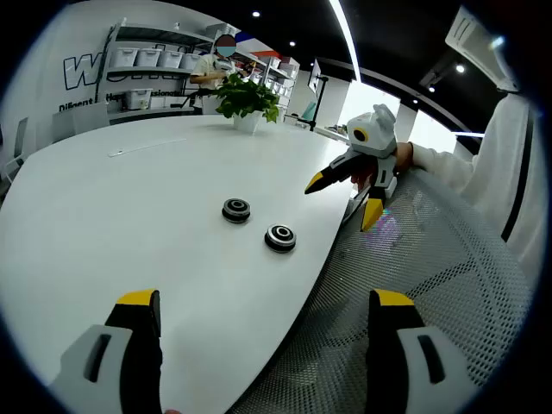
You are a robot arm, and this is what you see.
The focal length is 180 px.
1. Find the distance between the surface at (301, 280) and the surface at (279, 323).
6.7cm
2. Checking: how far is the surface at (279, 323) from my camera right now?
16.0cm
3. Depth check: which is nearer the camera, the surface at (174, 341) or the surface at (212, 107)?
the surface at (174, 341)
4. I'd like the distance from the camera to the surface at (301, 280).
21.5cm
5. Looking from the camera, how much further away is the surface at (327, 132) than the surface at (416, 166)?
270.6cm
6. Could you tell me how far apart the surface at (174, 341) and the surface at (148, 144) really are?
56.1cm
